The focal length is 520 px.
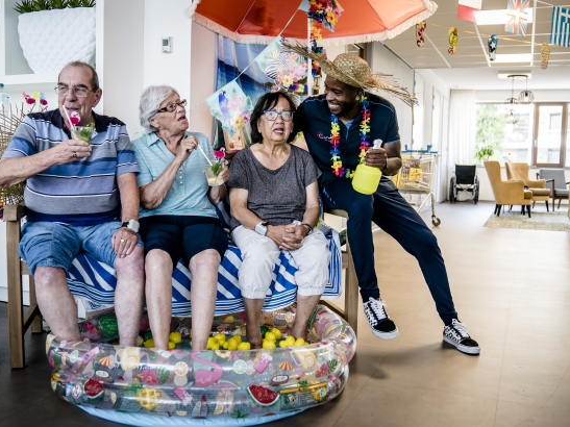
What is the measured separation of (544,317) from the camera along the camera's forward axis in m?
3.07

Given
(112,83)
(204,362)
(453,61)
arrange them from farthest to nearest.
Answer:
(453,61)
(112,83)
(204,362)

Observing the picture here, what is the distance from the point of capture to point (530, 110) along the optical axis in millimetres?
12953

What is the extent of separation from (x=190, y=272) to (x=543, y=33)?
6.31 meters

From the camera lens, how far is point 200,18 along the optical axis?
2732 mm

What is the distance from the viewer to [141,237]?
2.11 m

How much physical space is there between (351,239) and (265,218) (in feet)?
1.35

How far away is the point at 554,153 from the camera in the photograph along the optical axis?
1278cm

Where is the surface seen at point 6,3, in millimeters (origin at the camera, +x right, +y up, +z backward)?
(-1611, 1216, -3007)

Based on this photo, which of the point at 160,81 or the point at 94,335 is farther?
the point at 160,81

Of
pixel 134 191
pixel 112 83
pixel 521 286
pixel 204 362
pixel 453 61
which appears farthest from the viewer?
pixel 453 61

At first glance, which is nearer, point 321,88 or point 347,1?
point 347,1

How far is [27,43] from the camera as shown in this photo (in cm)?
304

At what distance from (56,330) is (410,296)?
7.63 feet

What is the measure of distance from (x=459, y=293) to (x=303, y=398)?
2146mm

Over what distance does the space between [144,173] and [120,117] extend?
873 mm

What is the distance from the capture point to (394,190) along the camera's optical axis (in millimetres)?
2652

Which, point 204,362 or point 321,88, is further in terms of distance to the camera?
point 321,88

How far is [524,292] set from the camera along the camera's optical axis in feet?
12.1

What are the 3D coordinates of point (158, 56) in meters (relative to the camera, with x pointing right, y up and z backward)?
(-0.78, 0.96, -3.18)

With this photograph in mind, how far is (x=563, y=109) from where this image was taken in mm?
12685

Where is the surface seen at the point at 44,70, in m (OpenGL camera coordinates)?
(-1.40, 0.84, -3.03)

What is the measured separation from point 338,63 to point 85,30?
1453 millimetres
